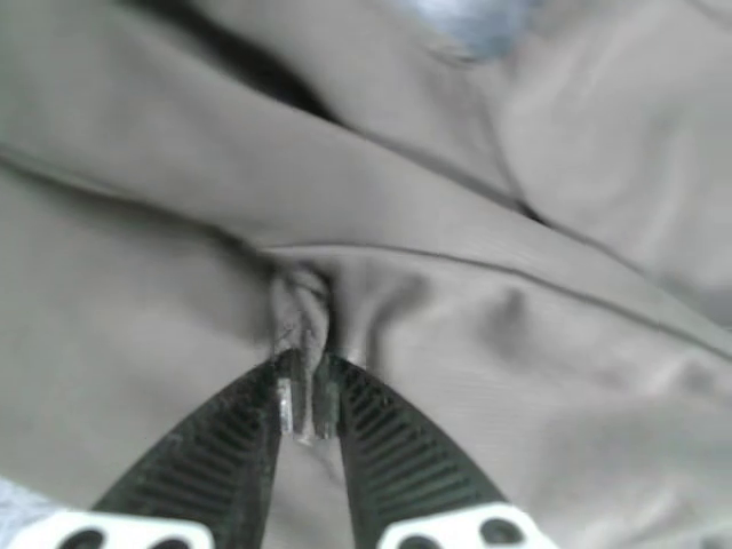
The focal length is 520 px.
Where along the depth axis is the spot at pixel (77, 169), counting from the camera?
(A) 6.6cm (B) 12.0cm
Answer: (B)
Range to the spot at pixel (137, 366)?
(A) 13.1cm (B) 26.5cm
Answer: (A)
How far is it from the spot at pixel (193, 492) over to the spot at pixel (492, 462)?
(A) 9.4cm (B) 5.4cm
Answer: (A)
